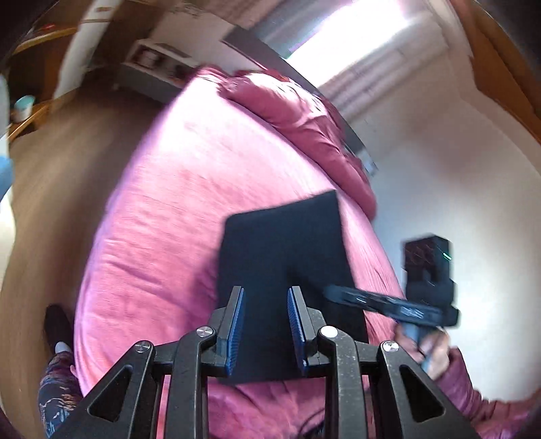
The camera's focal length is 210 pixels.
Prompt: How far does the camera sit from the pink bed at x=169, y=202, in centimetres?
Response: 32.6 centimetres

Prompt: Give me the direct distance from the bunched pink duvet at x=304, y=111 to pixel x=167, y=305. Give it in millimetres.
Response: 1247 millimetres

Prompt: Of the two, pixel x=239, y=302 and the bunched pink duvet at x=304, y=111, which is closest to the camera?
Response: Pixel x=239, y=302

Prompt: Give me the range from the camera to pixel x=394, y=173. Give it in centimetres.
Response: 229.3 centimetres

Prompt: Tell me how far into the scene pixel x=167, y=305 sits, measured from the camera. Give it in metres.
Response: 0.233 metres

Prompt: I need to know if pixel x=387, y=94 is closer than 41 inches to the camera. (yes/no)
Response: No

